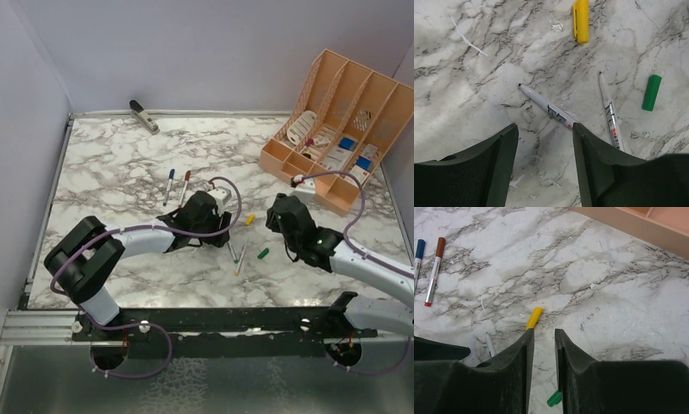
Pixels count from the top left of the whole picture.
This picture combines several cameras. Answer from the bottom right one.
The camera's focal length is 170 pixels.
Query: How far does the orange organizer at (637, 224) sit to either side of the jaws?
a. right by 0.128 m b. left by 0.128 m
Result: a
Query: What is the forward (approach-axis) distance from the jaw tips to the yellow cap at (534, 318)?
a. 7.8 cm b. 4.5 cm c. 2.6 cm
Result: a
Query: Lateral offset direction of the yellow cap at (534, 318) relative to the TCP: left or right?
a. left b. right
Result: a
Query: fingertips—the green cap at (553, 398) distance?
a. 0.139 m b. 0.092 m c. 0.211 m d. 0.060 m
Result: a
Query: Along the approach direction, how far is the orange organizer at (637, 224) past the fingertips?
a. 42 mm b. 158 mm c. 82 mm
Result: b
